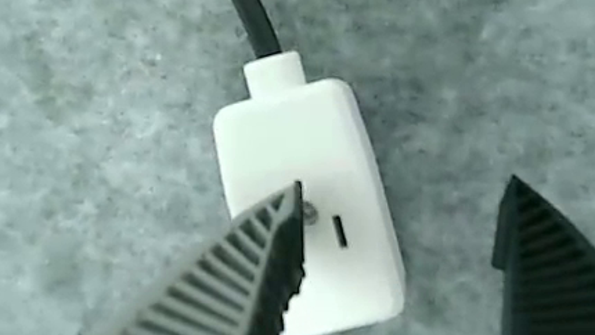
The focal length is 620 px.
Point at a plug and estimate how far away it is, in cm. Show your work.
Pixel: (298, 130)
Edges: (265, 57), (343, 330)
Size in pixels = √((343 - 265)² + (330 - 57)²) = 284 px
True size ≈ 5.8 cm
Distance from the camera = focal length × true size / size in pixels = 620 × 5.8 / 284 = 12.7 cm
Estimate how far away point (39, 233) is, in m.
0.146
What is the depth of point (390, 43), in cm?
13.8
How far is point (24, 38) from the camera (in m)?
0.143
